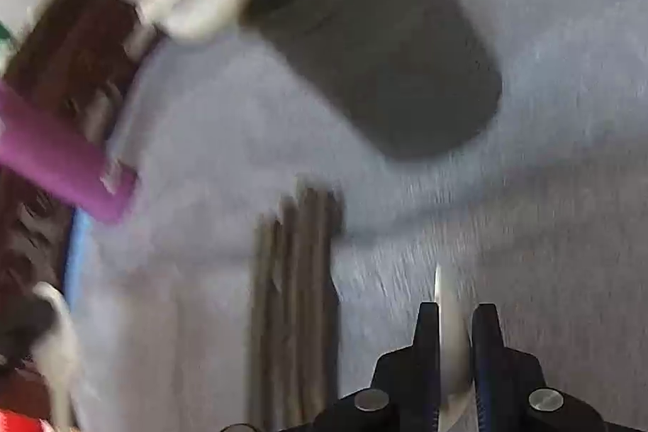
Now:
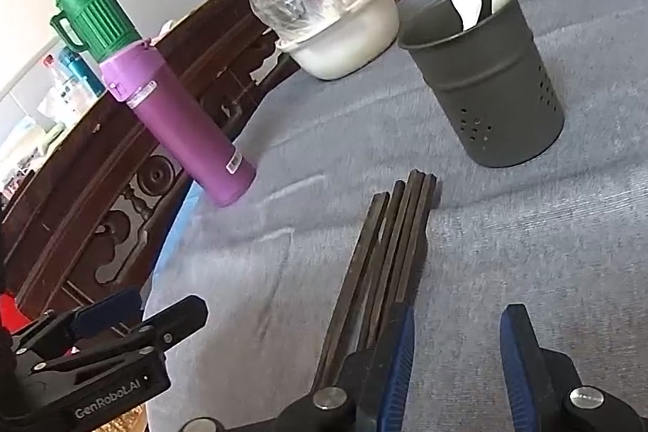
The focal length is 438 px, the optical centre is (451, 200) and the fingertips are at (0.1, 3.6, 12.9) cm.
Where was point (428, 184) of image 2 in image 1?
[324, 205]
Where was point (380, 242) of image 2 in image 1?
[278, 294]
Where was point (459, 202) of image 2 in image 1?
[370, 225]
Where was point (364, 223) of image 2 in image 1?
[255, 264]
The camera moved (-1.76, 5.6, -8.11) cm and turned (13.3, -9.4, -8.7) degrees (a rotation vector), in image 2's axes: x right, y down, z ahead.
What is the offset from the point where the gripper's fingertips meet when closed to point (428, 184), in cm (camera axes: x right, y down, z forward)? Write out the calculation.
Same point in image 1: (324, 205)
Lens distortion: small
Corrected for the turn = (324, 205) rotated by (-13.3, 9.4, 8.7) degrees = (390, 293)
Disparity in y = 293 - 184 = 109 px
Pixels from centre = 293 - 200 = 93 px
Depth = (focal length · move down - pixels from centre · move ahead) / disparity = (438 · 5.6 - 93 · (-8.11)) / 109 = (2452.8 - (-754.23)) / 109 = 3207.03 / 109 = 29.4 cm
Right of the camera = (x - centre x) · depth / focal length = (428 - 451) · 29.4 / 438 = -1.5 cm
Down from the camera = (y - centre y) · depth / focal length = (184 - 200) · 29.4 / 438 = -1.1 cm
Offset = (right, down, depth) - fingertips = (-1.5, -1.1, 29.4) - (0.1, 3.6, 12.9) = (-1.6, -4.7, 16.5) cm
Between the fingers? no
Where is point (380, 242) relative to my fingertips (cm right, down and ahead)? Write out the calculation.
Same point in image 1: (278, 294)
Lens distortion: noticeable, but triangulation still works here
Corrected for the turn = (278, 294) rotated by (-13.3, 9.4, 8.7) degrees = (328, 376)
Disparity in y = 376 - 242 = 134 px
Pixels from centre = 376 - 200 = 176 px
Depth = (focal length · move down - pixels from centre · move ahead) / disparity = (438 · 5.6 - 176 · (-8.11)) / 134 = (2452.8 - (-1427.36)) / 134 = 3880.16 / 134 = 29.0 cm
Right of the camera = (x - centre x) · depth / focal length = (380 - 451) · 29.0 / 438 = -4.7 cm
Down from the camera = (y - centre y) · depth / focal length = (242 - 200) · 29.0 / 438 = 2.8 cm
Offset = (right, down, depth) - fingertips = (-4.7, 2.8, 29.0) - (0.1, 3.6, 12.9) = (-4.8, -0.8, 16.1) cm
Between the fingers? no
